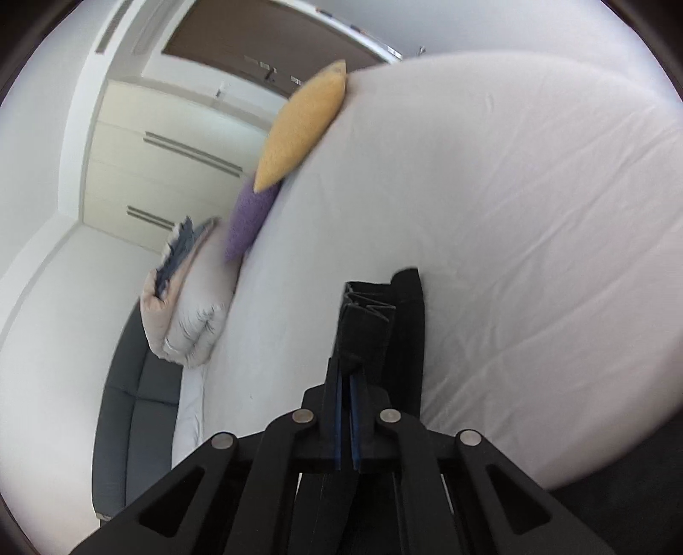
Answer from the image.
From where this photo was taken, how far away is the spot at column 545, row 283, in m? The camera is 0.111m from the spot at column 545, row 283.
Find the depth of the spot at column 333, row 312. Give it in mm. Estimated at 289mm.
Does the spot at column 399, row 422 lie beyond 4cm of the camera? yep
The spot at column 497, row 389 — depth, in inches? Depth: 4.5in.
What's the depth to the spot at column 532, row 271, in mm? Roughly 120mm from the viewpoint.
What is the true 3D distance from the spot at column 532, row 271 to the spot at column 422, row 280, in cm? About 9.0cm apart.
